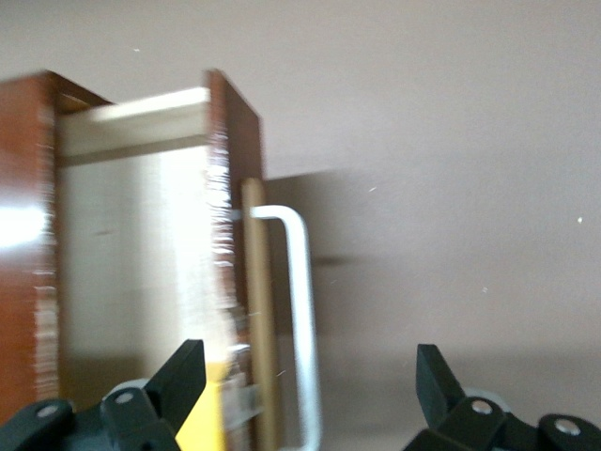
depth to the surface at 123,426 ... 9.0 centimetres
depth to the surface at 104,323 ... 25.8 centimetres
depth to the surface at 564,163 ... 33.0 centimetres
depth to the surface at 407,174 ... 36.5 centimetres
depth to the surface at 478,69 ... 35.6 centimetres
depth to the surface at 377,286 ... 36.5 centimetres
